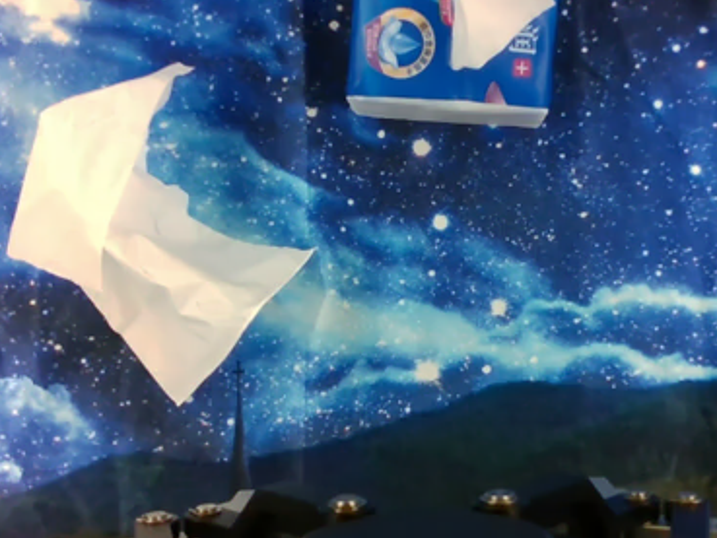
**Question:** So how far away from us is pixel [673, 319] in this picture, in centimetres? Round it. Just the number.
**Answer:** 43

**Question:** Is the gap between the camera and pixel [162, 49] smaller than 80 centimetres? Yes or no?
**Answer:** Yes

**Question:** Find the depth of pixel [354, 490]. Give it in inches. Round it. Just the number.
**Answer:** 18

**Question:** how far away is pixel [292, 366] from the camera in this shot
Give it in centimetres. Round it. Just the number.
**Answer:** 45

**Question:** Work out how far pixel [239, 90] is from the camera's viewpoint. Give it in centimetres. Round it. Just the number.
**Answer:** 44

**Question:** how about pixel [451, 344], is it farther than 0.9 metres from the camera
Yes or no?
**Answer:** No

